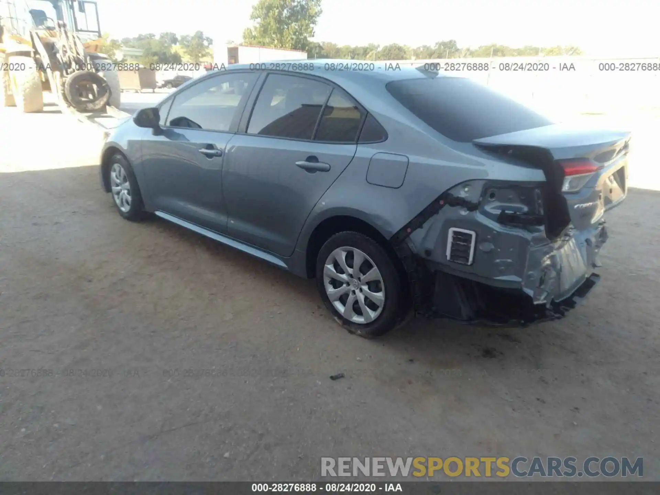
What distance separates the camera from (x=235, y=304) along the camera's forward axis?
352cm

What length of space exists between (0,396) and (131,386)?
65 centimetres

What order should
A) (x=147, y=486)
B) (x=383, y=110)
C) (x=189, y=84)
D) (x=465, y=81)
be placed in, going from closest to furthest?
(x=147, y=486) → (x=383, y=110) → (x=465, y=81) → (x=189, y=84)

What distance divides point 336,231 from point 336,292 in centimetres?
41

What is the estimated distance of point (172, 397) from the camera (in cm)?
253

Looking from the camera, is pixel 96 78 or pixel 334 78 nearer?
pixel 334 78

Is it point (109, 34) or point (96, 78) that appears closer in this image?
point (96, 78)

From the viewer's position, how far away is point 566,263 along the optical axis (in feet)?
8.49

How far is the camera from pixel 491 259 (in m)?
2.42

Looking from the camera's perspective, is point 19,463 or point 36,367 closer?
point 19,463

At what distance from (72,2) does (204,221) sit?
43.3 ft

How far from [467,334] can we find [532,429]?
0.90 meters

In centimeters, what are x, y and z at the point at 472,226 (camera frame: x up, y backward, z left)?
(11, -242, -73)

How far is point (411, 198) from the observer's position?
2617 mm

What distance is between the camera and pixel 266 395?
258 centimetres

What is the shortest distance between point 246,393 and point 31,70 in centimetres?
1338

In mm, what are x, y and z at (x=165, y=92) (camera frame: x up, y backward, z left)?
(10089, -30625, 10715)

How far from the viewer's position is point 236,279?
12.8 ft

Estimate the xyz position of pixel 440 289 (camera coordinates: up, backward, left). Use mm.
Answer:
(-241, -2691, -629)

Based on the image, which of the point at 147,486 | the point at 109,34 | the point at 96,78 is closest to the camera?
the point at 147,486

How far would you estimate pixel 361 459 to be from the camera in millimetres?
2199

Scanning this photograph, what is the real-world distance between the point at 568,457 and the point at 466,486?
1.83 feet

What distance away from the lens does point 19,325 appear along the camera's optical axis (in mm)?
3100
